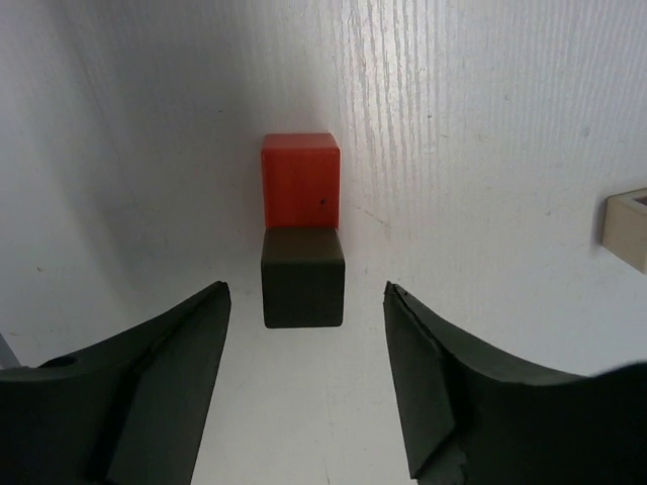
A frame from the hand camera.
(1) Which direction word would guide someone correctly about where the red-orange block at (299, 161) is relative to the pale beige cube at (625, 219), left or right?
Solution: left
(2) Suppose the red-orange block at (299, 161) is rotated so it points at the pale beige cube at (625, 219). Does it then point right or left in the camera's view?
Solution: right
